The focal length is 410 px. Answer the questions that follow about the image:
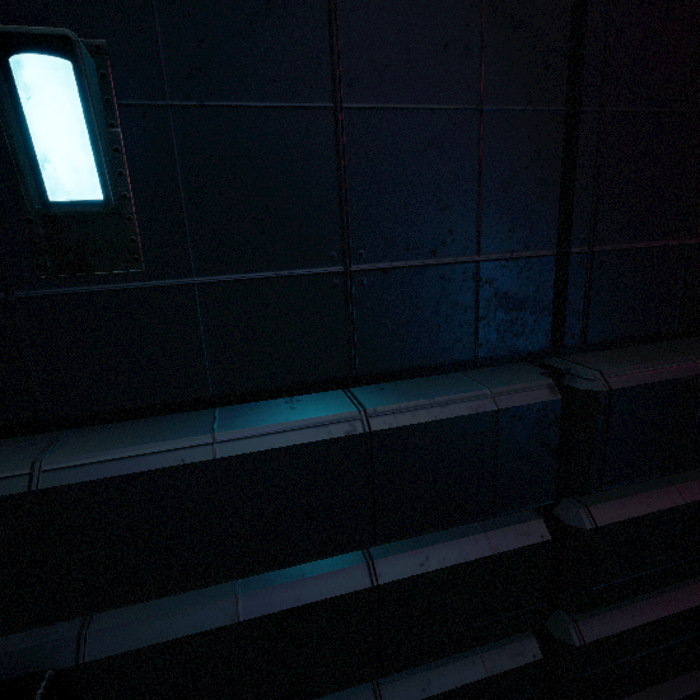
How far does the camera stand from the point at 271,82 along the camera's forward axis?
179 cm

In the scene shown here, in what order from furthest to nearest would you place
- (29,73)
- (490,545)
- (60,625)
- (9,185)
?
(490,545) → (60,625) → (9,185) → (29,73)

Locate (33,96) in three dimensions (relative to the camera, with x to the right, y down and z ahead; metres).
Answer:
(-1.16, -0.93, 1.45)

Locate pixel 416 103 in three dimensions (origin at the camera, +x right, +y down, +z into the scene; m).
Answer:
(0.32, -1.20, 1.98)

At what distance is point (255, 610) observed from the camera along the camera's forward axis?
7.12ft

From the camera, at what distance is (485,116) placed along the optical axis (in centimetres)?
209

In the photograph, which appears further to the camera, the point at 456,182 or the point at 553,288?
the point at 553,288

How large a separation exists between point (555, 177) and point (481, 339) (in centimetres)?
98

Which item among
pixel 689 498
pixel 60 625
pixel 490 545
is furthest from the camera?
pixel 689 498

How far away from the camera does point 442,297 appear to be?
2.26 metres

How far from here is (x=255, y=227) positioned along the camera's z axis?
191cm

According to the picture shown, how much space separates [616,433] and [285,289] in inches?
86.1

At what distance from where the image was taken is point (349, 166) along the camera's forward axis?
1963mm

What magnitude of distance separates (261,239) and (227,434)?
953 millimetres

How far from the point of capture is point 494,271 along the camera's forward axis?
2.31 meters

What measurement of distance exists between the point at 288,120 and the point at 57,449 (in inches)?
73.4

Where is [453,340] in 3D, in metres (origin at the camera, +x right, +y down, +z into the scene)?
(0.59, -0.06, 2.34)

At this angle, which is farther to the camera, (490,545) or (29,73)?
(490,545)

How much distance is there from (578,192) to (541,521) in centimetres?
202

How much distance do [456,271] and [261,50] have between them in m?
1.40

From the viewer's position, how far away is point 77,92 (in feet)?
5.01

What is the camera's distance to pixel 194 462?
1.87 meters
